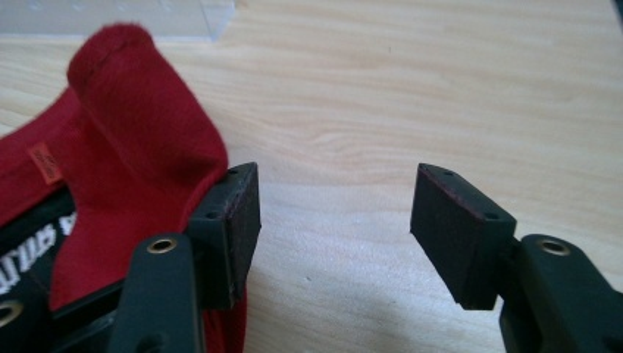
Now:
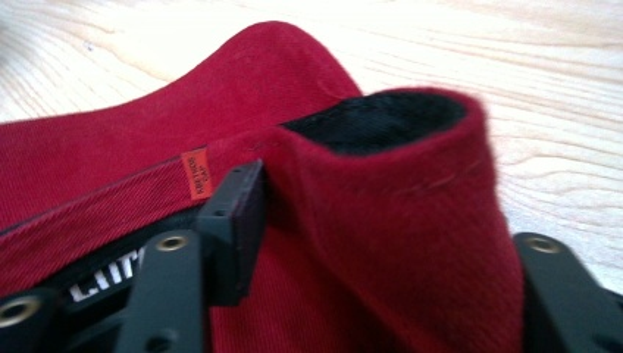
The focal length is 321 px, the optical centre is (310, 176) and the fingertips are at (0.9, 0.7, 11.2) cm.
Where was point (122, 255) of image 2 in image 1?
[3, 254]
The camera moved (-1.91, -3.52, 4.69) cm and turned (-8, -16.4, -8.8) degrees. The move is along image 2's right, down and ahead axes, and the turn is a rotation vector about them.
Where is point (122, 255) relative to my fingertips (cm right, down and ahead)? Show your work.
Match in image 1: (3, 254)
Lens distortion: small
Without the rotation = (3, 254) rotated by (8, 16.4, 8.8) degrees = (143, 166)
Disparity in y = 166 − 255 = -89 px
Pixels from centre = 166 − 176 = -10 px
Depth = (focal length × move down − pixels from centre × move ahead) ÷ disparity = (321 × (-3.52) − (-10) × 4.69) ÷ (-89) = (-1129.92 − (-46.9)) ÷ (-89) = -1083.02 ÷ (-89) = 12.2 cm
Right of the camera = (x − centre x) × depth ÷ focal length = (122 − 310) × 12.2 ÷ 321 = -7.1 cm
Down from the camera = (y − centre y) × depth ÷ focal length = (255 − 176) × 12.2 ÷ 321 = 3.0 cm
From the fingertips = (right, down, depth) − fingertips = (-7.1, 3.0, 12.2) − (0.9, 0.7, 11.2) = (-8.0, 2.3, 1.0) cm
Between the fingers? no
